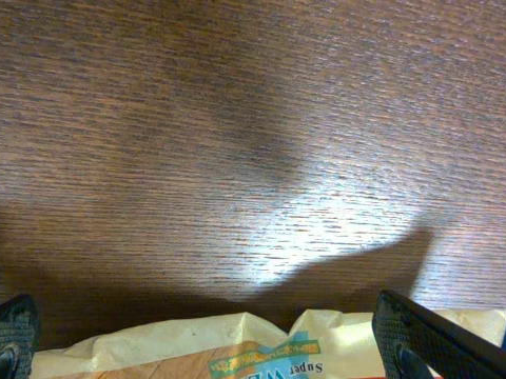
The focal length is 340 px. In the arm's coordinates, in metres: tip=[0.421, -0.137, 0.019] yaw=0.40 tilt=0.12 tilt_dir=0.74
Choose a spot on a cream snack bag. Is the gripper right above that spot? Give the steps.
Cream snack bag: pixel (230, 346)
Spot straight below the gripper: (198, 256)
Offset right in the picture ~ 0.009 m
Offset up in the picture ~ -0.025 m
Picture right, in the arm's axes = (cos(yaw), sin(yaw)) = (cos(0.40), sin(0.40)) = (0.921, 0.389)
Picture up, in the arm's axes = (-sin(yaw), cos(yaw)) = (-0.389, 0.921)
Move = offset right * picture right + offset up * picture up = 0.009 * (0.921, 0.389) + (-0.025) * (-0.389, 0.921) = (0.018, -0.020) m
New position = tip + move = (0.421, -0.137) + (0.018, -0.020) = (0.439, -0.157) m
Length of the move = sqrt(0.018**2 + (-0.020)**2) = 0.027 m
Lined up (within 0.02 m)? 0.027 >= 0.02, so no
